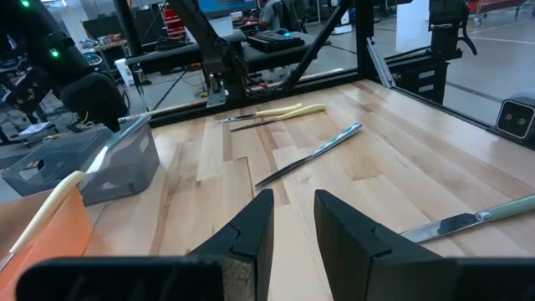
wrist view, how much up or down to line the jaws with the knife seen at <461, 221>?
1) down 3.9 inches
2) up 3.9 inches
1) down 3.9 inches
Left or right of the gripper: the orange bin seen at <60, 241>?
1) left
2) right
1) left
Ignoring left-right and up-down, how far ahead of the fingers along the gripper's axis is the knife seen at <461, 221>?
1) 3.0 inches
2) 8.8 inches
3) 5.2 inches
3) 5.2 inches
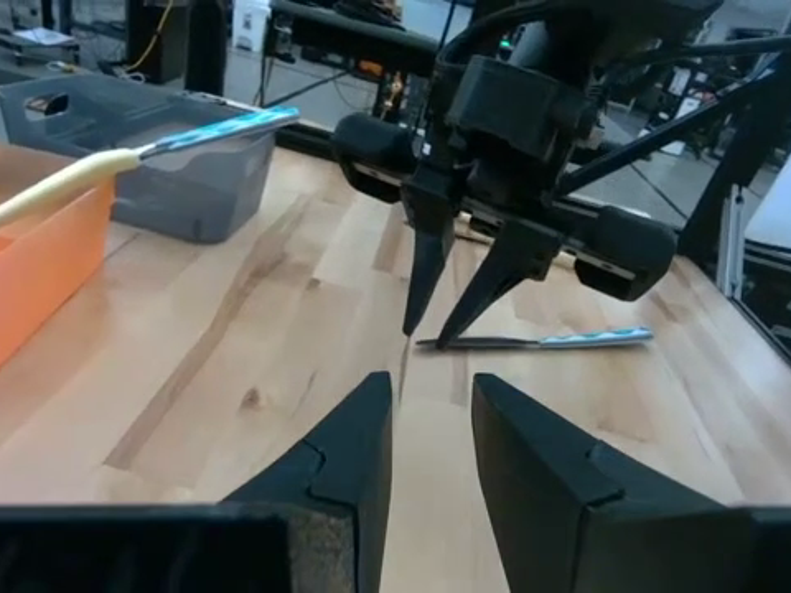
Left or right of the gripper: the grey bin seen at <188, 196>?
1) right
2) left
2) left
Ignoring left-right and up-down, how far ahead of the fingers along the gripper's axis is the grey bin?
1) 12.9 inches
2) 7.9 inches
1) 12.9 inches
